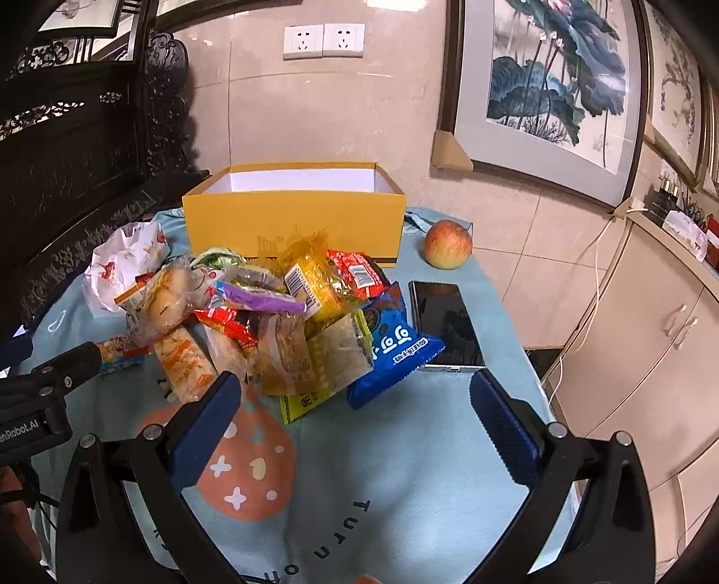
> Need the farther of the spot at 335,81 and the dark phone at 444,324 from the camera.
the spot at 335,81
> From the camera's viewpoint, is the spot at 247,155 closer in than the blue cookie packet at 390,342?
no
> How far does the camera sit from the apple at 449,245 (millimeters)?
398 millimeters
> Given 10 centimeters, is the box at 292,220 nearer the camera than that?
no
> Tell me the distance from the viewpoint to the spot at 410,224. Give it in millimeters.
573 millimeters
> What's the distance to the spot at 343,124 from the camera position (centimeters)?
52.2 centimeters
